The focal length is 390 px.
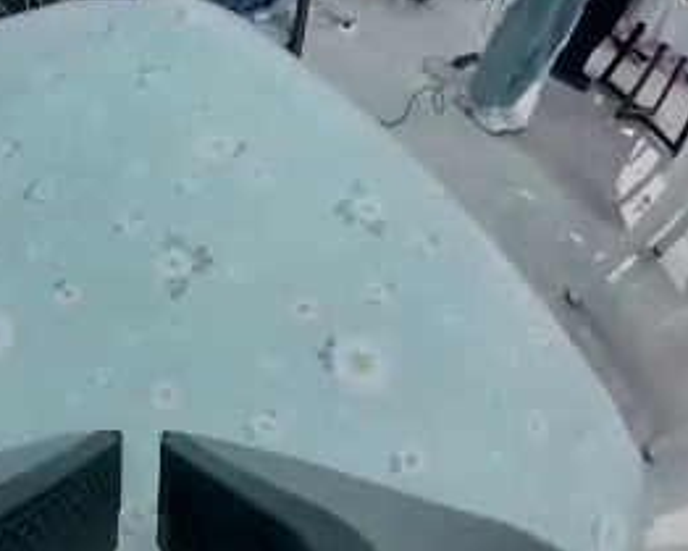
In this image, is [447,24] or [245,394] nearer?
[245,394]

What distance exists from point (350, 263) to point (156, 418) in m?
0.10

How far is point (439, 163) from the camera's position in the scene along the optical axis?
1.46 metres

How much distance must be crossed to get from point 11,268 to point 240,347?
100mm

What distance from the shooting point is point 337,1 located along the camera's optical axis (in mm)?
2168

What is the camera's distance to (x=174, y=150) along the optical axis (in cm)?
18.0

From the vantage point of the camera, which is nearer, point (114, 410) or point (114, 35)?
point (114, 410)

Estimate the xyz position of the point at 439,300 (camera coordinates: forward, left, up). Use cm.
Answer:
(17.7, -3.9, -1.0)

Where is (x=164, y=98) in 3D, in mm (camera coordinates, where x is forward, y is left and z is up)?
(198, 95, 103)

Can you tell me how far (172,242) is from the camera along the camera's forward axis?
153mm

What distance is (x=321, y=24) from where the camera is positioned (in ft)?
6.29

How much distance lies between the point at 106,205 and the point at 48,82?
120 mm

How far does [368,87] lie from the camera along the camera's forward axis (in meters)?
1.63

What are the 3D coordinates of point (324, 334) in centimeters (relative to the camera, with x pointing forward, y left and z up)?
(15.3, 0.7, -2.2)

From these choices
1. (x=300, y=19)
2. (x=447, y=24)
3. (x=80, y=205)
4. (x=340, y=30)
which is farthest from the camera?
(x=447, y=24)

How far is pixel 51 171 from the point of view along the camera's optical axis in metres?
0.15

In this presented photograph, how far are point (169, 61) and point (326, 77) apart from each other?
60.73 inches

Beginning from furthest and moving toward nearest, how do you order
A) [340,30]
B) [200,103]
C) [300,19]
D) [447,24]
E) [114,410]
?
[447,24], [340,30], [300,19], [200,103], [114,410]

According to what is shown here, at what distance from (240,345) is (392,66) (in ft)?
6.34

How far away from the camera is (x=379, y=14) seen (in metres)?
2.16

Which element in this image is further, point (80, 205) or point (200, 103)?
point (200, 103)

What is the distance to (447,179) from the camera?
1.42 metres

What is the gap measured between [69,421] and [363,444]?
100 mm
